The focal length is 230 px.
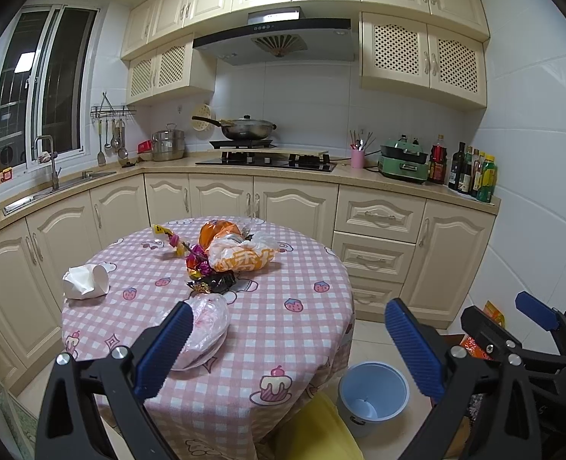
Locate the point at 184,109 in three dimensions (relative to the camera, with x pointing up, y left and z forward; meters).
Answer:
(1.015, 0.828, 1.651)

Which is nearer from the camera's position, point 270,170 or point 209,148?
point 270,170

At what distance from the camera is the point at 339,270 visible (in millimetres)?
427

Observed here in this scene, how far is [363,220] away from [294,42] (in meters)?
1.10

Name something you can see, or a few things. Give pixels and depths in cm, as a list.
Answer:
- bench [286, 324]: 29.6 cm
- plastic bag [206, 324]: 24.2 cm

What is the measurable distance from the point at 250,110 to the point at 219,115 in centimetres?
25.8

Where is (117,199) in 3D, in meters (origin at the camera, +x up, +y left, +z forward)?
(0.184, 0.979, 1.126)

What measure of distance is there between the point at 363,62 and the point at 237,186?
3.082 ft

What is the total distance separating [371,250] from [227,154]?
998 millimetres

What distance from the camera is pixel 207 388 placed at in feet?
0.64

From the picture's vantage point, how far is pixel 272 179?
106.7 centimetres

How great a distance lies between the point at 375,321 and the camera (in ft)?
3.90

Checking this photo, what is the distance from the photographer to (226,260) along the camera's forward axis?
35.7 cm

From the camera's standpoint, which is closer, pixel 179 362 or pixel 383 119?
pixel 179 362

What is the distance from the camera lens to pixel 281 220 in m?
1.13

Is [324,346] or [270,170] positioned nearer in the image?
[324,346]

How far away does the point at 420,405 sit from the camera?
26.33 inches

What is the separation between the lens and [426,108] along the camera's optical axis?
115.6 centimetres
